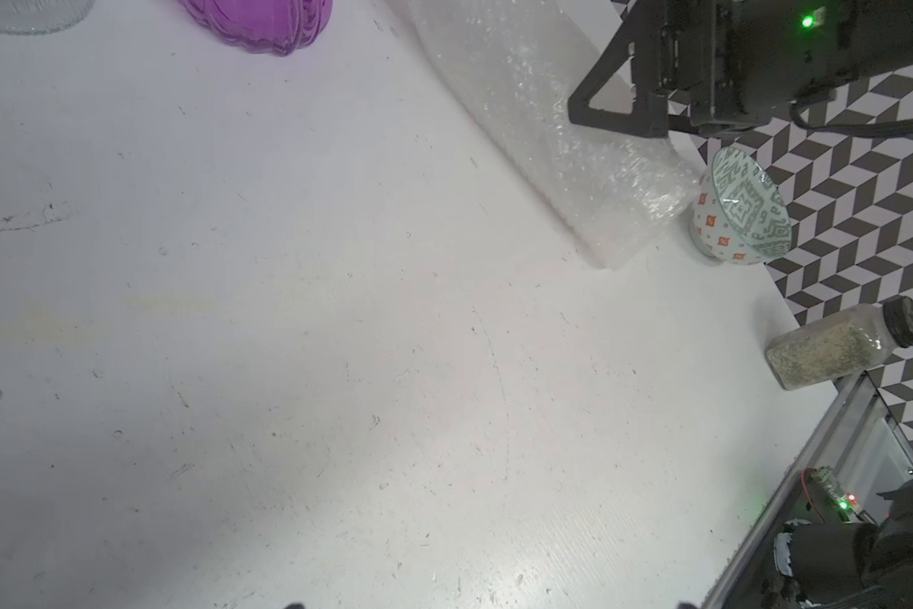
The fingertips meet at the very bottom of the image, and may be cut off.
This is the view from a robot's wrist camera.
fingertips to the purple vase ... Left: 0.125 m; up: 0.158 m; forward: 0.294 m
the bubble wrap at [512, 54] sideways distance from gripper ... Right: 0.050 m
